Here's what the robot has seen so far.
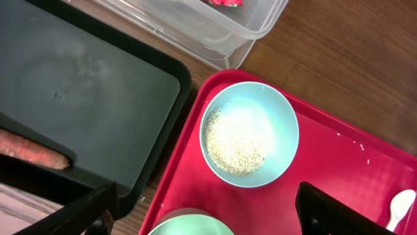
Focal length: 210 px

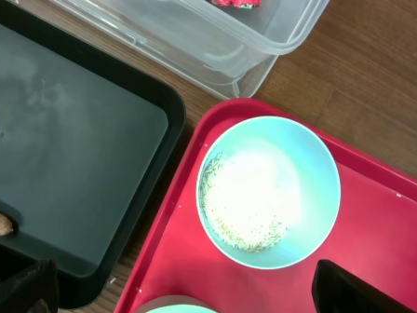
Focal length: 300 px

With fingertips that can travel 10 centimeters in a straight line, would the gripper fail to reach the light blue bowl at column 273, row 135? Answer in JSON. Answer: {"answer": true}
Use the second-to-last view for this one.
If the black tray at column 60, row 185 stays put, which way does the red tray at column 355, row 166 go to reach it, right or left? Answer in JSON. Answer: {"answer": "left"}
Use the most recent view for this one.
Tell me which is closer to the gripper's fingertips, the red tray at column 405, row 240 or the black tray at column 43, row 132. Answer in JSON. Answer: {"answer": "black tray"}
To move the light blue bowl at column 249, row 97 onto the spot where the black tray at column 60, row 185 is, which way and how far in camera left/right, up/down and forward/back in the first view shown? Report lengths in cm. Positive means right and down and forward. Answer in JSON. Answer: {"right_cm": -21.9, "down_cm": 10.2, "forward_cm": -3.5}
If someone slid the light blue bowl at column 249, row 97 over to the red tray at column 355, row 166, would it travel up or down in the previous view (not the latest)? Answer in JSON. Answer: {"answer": "down"}
